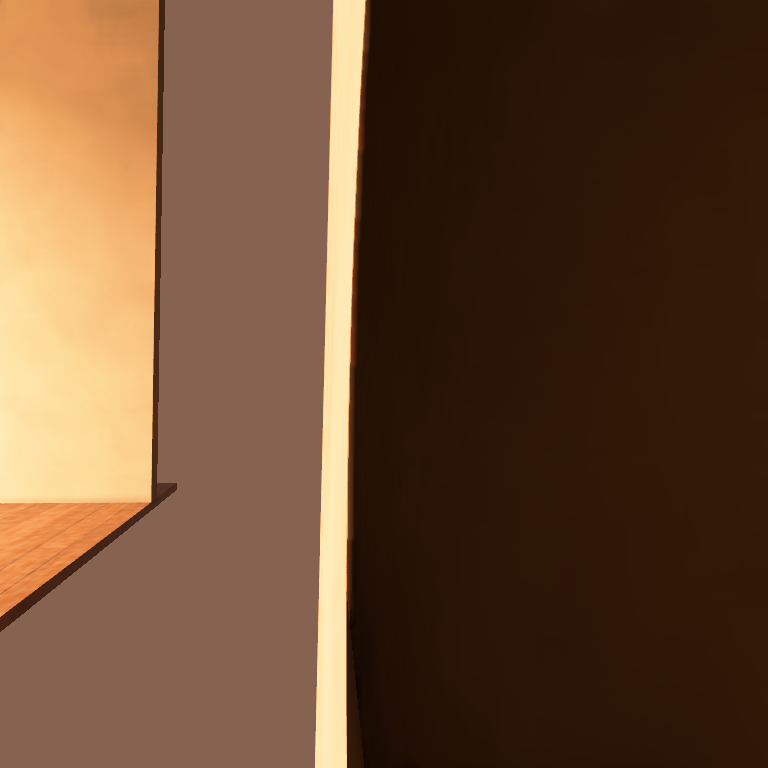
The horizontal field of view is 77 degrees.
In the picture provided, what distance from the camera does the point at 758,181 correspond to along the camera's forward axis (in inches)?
4.47

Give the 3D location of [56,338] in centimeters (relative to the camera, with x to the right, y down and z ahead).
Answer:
(-188.2, -26.1, 275.1)

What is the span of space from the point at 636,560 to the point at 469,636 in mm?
203

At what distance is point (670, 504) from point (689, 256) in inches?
2.80

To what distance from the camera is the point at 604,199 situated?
17.7cm

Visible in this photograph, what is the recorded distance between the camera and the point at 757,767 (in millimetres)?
110

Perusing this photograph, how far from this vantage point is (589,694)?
179 millimetres

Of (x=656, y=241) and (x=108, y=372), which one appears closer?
(x=656, y=241)

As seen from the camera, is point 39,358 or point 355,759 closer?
point 355,759

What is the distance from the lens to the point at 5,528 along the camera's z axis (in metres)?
2.325

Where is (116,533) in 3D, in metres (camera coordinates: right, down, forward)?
(-1.323, 0.739, 2.367)

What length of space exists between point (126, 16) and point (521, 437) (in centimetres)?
364.2

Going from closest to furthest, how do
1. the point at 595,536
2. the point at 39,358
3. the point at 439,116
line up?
the point at 595,536, the point at 439,116, the point at 39,358

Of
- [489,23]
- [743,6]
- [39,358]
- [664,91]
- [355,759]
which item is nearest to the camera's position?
[743,6]

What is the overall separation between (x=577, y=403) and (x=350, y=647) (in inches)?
56.67

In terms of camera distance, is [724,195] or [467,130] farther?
[467,130]

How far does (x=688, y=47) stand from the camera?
137 millimetres

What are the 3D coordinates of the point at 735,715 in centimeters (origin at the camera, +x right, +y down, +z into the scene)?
(8.5, 8.0, 11.6)

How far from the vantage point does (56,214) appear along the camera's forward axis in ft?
8.969

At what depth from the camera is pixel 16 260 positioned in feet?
8.905

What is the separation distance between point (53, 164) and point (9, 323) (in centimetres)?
93.8

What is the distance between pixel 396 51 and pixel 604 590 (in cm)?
83.7

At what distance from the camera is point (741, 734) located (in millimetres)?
114
